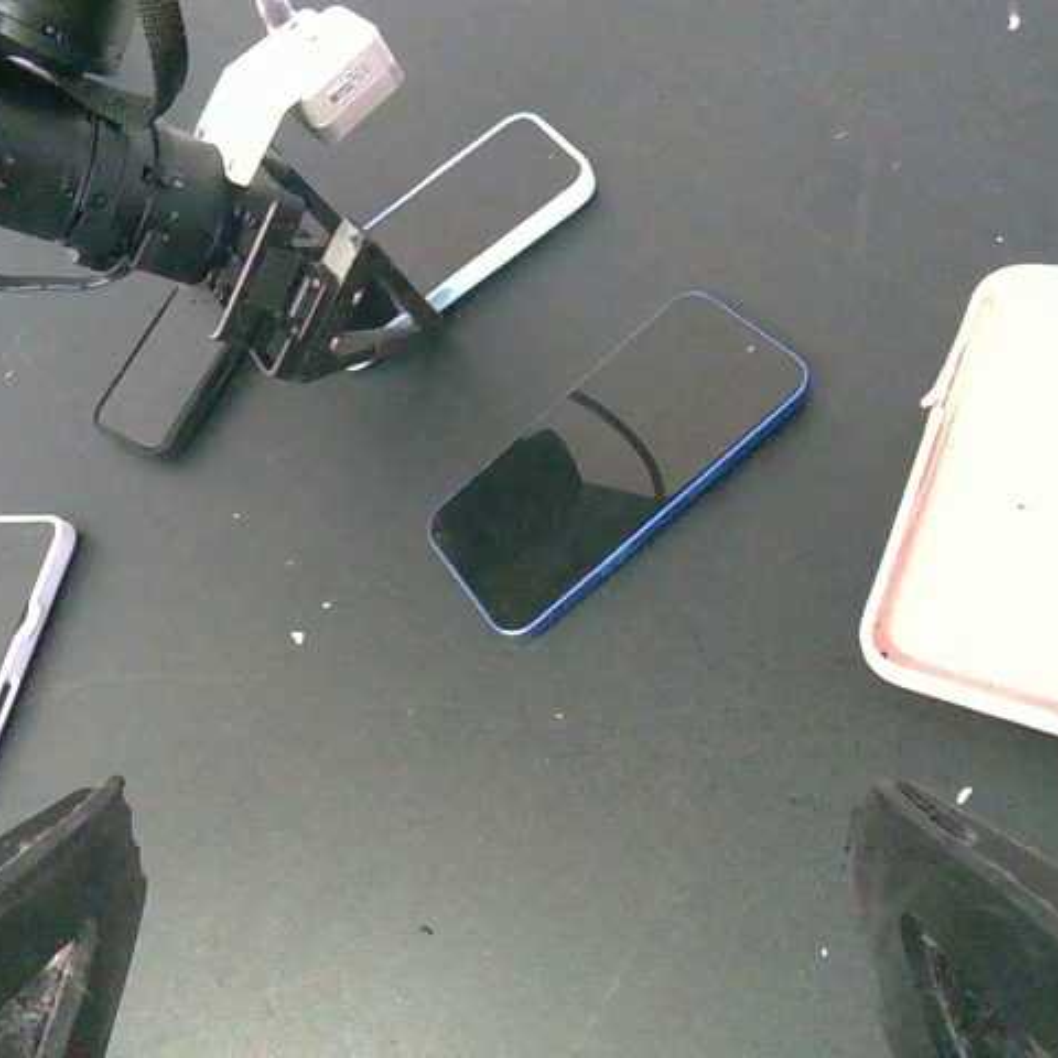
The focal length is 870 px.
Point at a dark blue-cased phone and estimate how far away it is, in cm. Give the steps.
Location: (702, 384)
Opposite edges: (465, 588), (762, 331)
Apparent size = √((762 - 465)² + (588 - 331)²) = 393 px
Real size ≈ 14.8 cm
Distance from the camera = focal length · real size / apparent size = 870 · 14.8 / 393 = 32.8 cm
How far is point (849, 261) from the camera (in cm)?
32.8
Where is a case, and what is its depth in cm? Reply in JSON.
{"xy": [1023, 596], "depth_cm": 25.0}
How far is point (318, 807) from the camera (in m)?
0.324
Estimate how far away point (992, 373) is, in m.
0.282
